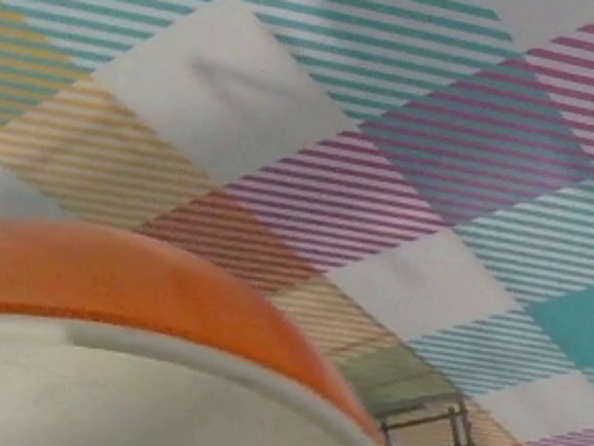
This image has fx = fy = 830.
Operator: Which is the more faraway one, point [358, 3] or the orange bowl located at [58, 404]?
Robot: Point [358, 3].
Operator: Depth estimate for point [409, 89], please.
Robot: About 37.6 cm.
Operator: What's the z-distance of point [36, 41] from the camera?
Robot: About 38.8 cm.
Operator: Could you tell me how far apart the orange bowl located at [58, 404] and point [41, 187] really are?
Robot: About 31.4 cm.
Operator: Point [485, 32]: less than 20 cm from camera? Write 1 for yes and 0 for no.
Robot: 0
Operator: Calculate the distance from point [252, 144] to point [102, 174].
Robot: About 8.6 cm.
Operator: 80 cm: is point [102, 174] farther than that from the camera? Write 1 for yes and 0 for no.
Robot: 0
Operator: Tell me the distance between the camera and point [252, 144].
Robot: About 41.8 cm.
